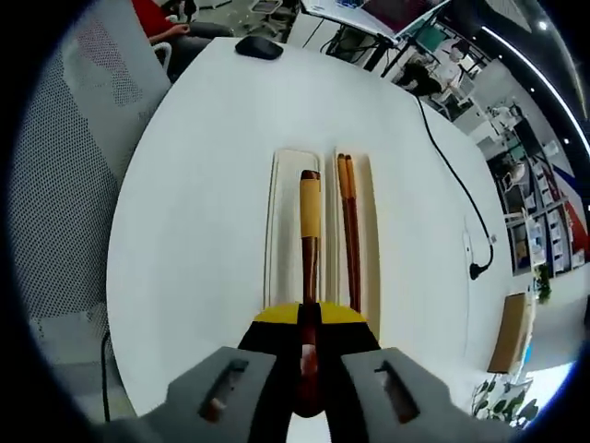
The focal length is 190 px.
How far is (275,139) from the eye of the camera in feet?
0.75

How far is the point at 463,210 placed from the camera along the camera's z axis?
1.138ft

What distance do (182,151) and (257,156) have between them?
3.62 inches

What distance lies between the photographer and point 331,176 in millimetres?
228

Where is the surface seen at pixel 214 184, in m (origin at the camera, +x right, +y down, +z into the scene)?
(-0.095, -0.033, 0.186)

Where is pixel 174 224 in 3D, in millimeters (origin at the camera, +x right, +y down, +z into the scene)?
(-127, 8, 159)

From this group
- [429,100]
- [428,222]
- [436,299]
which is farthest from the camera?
[429,100]

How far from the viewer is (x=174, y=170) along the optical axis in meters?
0.17

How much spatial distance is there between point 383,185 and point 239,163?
0.20m

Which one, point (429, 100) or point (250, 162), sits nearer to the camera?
point (250, 162)

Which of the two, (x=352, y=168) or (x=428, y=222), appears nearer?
(x=352, y=168)

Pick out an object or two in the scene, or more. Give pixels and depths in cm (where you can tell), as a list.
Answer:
- mouse [258,46]
- white table [193,212]: 16.9 cm
- plug [475,270]
- long utensil [310,212]: 13.8 cm
- pale two-slot cutlery case [282,204]: 20.3 cm

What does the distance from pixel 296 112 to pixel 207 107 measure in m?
0.13

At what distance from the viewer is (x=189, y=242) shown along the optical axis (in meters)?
0.16

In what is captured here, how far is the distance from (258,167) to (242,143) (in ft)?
0.13

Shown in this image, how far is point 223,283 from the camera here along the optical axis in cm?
15.9

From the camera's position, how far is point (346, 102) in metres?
0.31

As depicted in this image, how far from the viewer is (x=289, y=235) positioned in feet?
0.64
